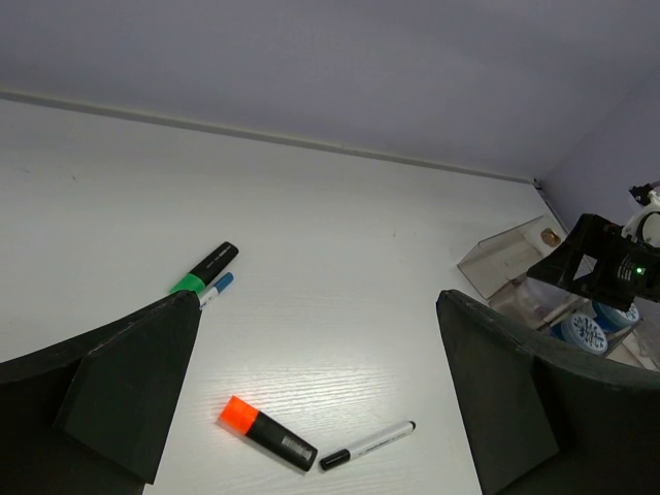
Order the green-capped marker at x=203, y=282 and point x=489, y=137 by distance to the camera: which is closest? the green-capped marker at x=203, y=282
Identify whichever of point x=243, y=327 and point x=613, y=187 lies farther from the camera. point x=613, y=187
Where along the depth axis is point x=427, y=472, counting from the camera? 17.3 in
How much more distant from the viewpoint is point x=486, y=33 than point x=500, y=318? 21.5 in
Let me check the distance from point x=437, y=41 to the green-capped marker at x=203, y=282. 20.8 in
